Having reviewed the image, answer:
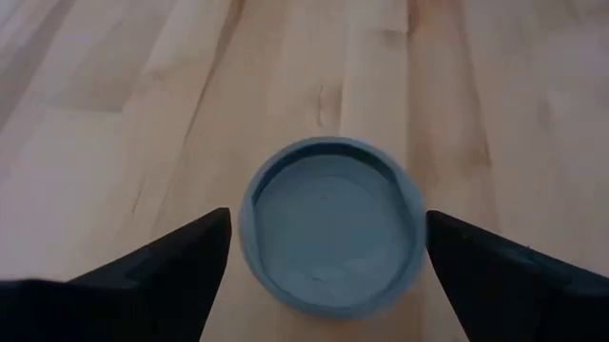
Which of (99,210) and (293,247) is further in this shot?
(99,210)

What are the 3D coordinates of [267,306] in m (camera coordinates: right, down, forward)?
(-0.018, 0.063, 0.145)

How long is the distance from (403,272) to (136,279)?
0.264 feet

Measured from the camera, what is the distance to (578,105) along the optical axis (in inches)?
8.19

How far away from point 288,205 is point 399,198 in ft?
0.135

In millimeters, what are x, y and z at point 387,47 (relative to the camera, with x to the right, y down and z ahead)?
(60, -93, 227)

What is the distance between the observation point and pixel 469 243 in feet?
0.272

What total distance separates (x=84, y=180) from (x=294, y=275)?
0.143m

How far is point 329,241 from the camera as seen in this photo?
108 mm

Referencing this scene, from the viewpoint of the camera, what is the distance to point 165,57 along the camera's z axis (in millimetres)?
217

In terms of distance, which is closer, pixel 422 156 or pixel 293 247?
pixel 293 247

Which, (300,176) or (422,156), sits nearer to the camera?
(300,176)

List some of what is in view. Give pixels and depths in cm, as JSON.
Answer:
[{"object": "can", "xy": [332, 225], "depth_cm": 11.0}]

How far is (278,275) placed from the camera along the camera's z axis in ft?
0.338

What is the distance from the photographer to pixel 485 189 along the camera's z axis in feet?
0.581

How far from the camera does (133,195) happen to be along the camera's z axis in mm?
169

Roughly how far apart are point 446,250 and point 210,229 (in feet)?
0.231

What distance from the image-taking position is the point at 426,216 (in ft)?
0.357
